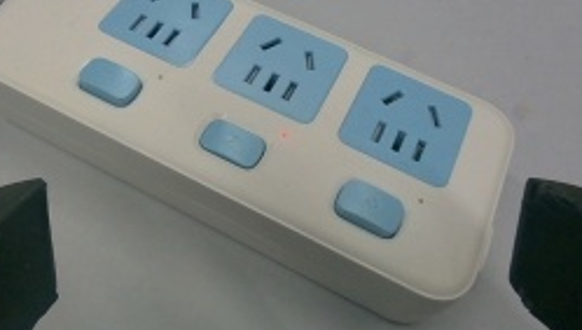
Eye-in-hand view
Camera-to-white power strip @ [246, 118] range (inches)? It's 5.8 inches away.
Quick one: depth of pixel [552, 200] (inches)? Pixel [552, 200] sits about 3.5 inches away.
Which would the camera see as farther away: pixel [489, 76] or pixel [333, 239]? Pixel [489, 76], it's more distant.
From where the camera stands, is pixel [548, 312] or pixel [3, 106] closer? Pixel [548, 312] is closest.
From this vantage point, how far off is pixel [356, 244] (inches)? Pixel [356, 244] sits about 5.3 inches away.
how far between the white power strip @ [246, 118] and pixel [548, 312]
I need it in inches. They're about 3.5 inches apart.
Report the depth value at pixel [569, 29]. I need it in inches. About 9.1 inches from the camera.
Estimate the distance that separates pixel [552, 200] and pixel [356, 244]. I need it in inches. My estimate is 2.2 inches.
